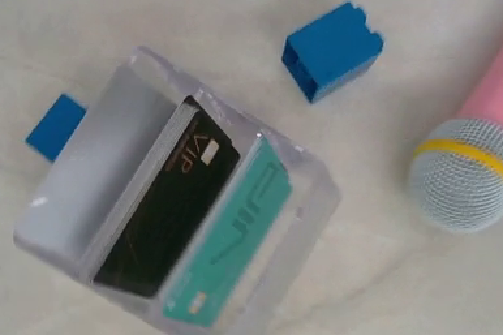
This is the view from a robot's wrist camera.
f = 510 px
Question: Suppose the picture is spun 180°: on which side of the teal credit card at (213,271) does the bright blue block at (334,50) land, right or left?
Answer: left

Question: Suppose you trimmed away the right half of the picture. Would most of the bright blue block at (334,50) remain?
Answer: no

